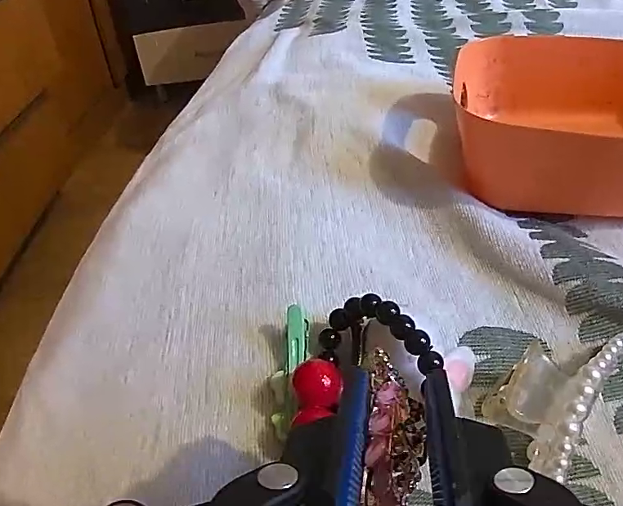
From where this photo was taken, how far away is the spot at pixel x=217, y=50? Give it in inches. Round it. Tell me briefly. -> From the lens, the spot at pixel x=217, y=50 is about 51 inches away.
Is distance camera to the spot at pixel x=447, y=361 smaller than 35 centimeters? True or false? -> True
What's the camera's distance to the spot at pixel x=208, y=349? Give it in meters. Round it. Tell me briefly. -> Relative to the camera, the spot at pixel x=208, y=349 sits at a depth of 0.23 meters.
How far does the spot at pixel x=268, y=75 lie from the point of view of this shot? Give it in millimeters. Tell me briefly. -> The estimated depth of the spot at pixel x=268, y=75 from the camera is 456 millimeters.
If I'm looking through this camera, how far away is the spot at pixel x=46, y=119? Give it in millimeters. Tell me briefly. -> The estimated depth of the spot at pixel x=46, y=119 from the camera is 915 millimeters.
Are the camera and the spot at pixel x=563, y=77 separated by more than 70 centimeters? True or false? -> False
